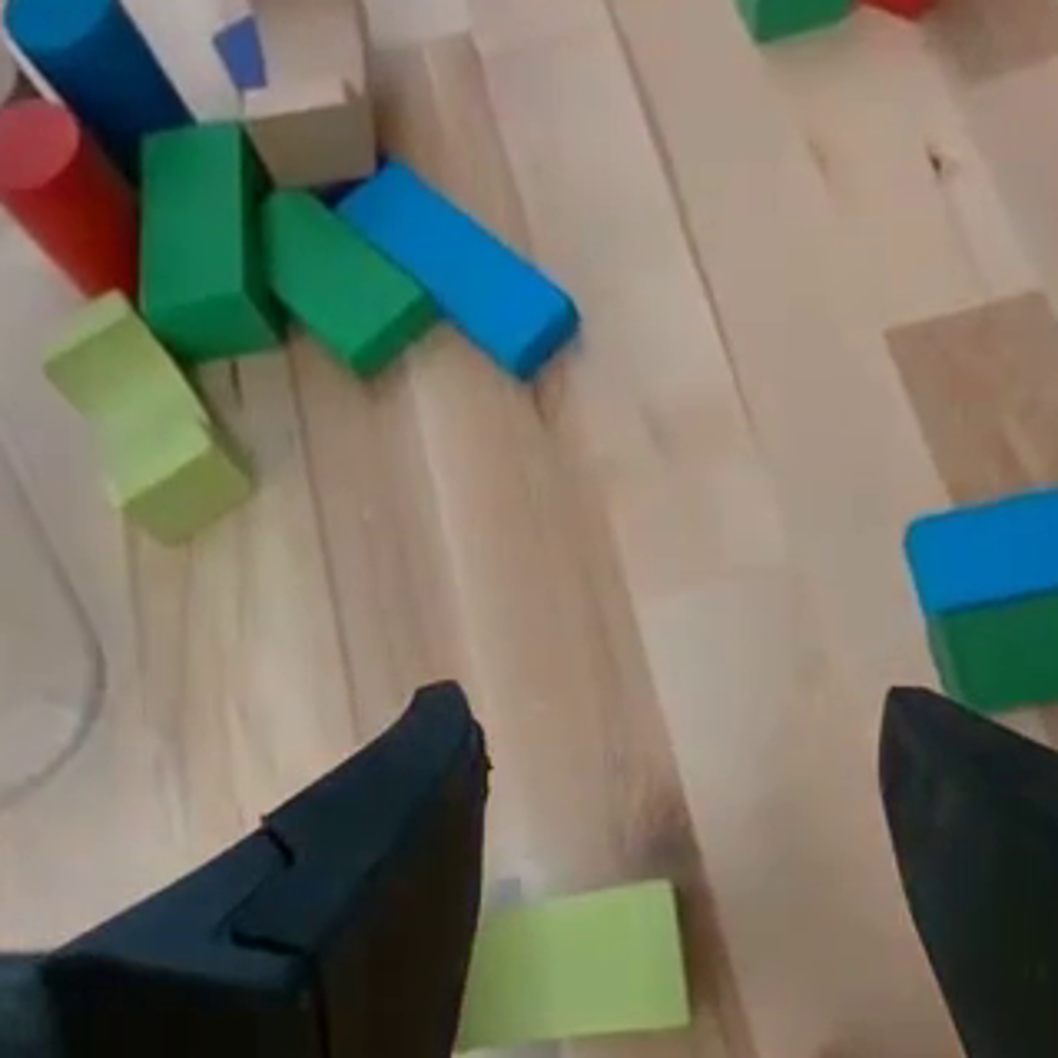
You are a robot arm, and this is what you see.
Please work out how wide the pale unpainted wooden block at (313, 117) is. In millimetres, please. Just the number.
33
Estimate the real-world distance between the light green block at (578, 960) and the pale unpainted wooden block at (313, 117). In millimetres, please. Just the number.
228
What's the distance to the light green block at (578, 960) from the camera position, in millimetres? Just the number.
238
